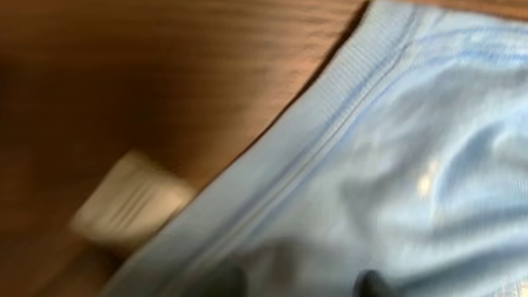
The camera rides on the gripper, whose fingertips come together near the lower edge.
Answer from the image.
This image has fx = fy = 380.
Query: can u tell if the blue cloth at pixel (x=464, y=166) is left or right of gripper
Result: right
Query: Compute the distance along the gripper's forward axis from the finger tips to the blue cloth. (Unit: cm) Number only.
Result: 5.5
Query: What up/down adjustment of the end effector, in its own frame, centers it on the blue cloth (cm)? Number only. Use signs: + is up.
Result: 0.3
